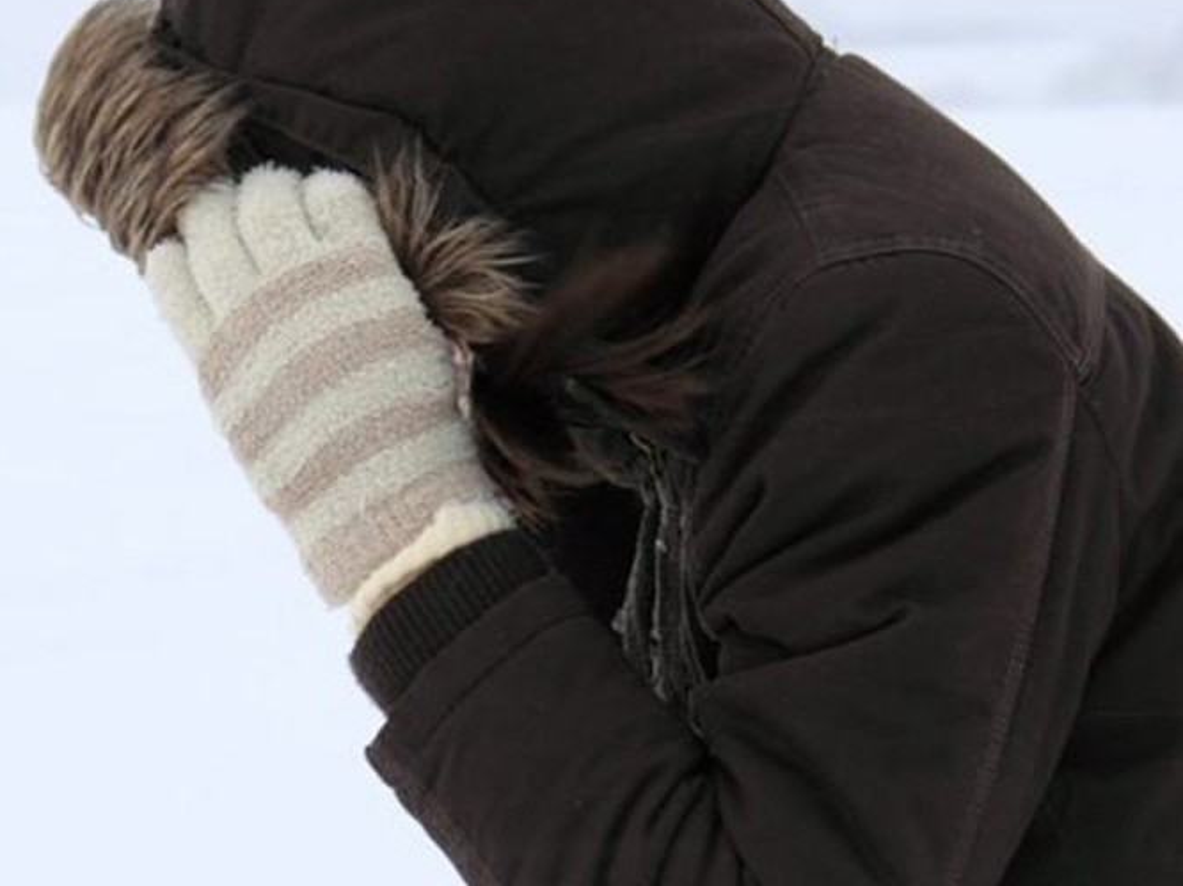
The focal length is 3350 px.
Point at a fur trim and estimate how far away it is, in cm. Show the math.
Position in the image: (448, 256)
Opposite edges: (52, 66), (681, 435)
Span in the image = √((681 − 52)² + (435 − 66)²) = 729 px
Physical span ≈ 28.6 cm
Depth = focal length × physical span / span in the image = 3350 × 28.6 / 729 = 131.4 cm
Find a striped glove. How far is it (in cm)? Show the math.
Position in the image: (327, 377)
Opposite edges: (228, 185), (421, 565)
Span in the image = √((421 − 228)² + (565 − 185)²) = 426 px
Physical span ≈ 16.4 cm
Depth = focal length × physical span / span in the image = 3350 × 16.4 / 426 = 129.0 cm
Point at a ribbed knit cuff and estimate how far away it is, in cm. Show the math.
Position in the image: (441, 611)
Opposite edges: (359, 679), (530, 538)
Span in the image = √((530 − 359)² + (679 − 538)²) = 222 px
Physical span ≈ 8.4 cm
Depth = focal length × physical span / span in the image = 3350 × 8.4 / 222 = 126.8 cm
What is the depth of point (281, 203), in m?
1.30
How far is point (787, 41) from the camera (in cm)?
129.8
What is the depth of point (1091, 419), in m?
1.22
